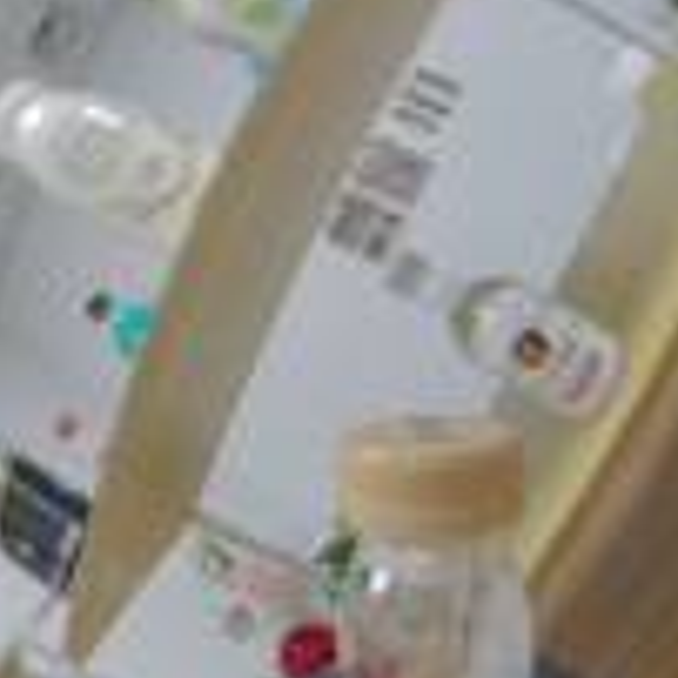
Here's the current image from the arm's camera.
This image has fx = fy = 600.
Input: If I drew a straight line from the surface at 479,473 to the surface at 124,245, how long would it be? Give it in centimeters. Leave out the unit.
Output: 228
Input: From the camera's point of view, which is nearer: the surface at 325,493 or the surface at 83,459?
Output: surface at 83,459
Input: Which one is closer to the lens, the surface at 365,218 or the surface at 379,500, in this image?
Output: surface at 379,500
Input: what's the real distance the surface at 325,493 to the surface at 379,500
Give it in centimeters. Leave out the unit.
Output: 217
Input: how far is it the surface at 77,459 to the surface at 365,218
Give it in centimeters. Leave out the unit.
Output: 127
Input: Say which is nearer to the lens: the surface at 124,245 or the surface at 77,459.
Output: surface at 77,459
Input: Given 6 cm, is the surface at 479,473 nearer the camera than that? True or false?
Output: false
